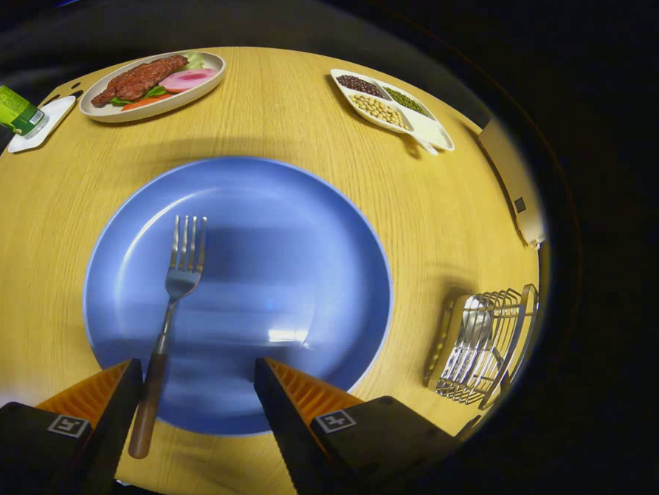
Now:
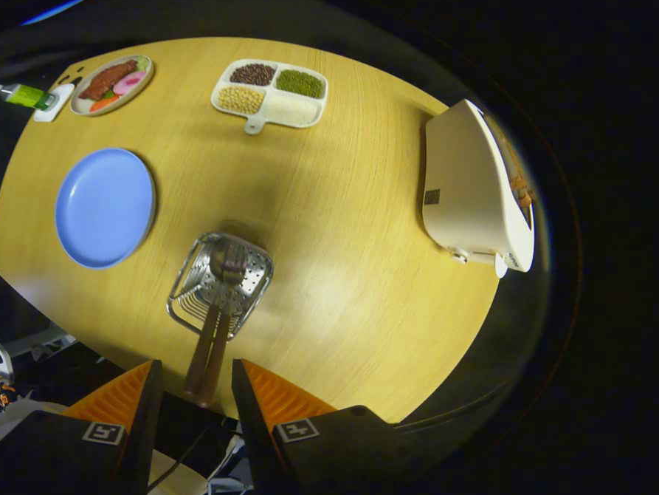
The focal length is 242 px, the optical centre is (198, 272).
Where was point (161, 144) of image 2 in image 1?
[311, 158]
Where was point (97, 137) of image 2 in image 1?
[148, 152]
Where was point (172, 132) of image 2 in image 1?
[318, 142]
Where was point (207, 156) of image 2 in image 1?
[393, 182]
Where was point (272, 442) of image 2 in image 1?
on the gripper
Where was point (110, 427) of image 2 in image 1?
on the gripper
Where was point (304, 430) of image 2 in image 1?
on the gripper
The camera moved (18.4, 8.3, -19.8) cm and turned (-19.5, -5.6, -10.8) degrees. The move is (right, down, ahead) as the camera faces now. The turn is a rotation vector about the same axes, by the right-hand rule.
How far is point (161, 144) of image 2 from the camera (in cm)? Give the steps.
Match in image 1: (311, 158)
Lens distortion: too large to triangulate
Depth by eye ≈ 30.9 cm
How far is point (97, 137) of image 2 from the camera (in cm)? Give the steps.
Match in image 1: (148, 152)
Lens distortion: too large to triangulate
Depth by eye ≈ 34.6 cm
